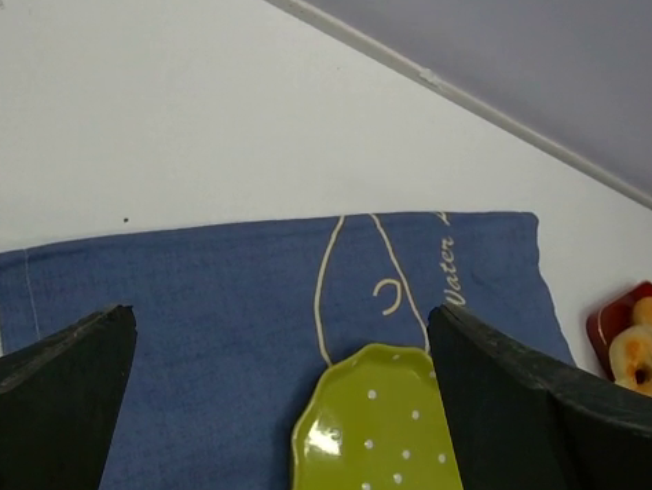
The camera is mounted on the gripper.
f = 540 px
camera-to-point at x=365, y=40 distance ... 60.5 cm
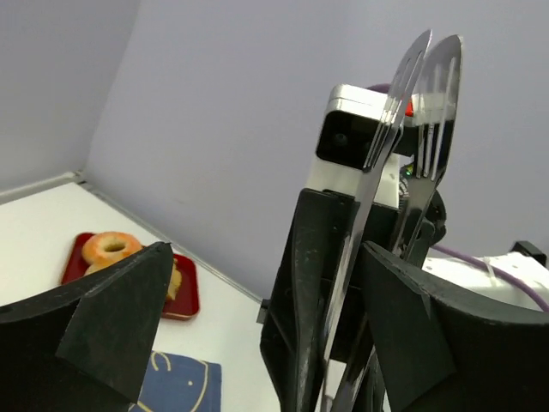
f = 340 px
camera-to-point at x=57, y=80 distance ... 61.0 cm
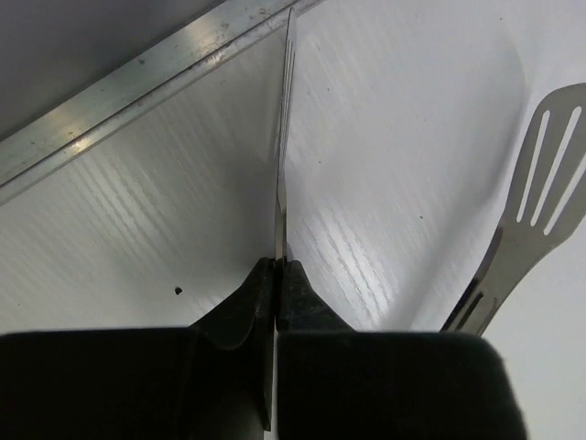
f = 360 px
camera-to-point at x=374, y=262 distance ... 15.7 cm
